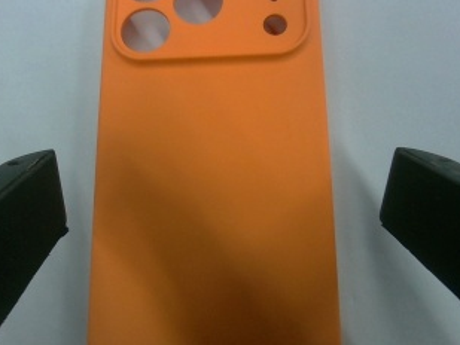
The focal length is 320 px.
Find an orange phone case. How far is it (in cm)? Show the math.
Location: (213, 247)
Opposite edges: (97, 166), (329, 166)
Size in the image = 329 − 97 = 232 px
Physical size ≈ 7.3 cm
Distance = focal length × physical size ÷ size in the image = 320 × 7.3 ÷ 232 = 10.1 cm
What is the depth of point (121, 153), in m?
0.104
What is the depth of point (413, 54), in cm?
11.3
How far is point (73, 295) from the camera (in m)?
0.109
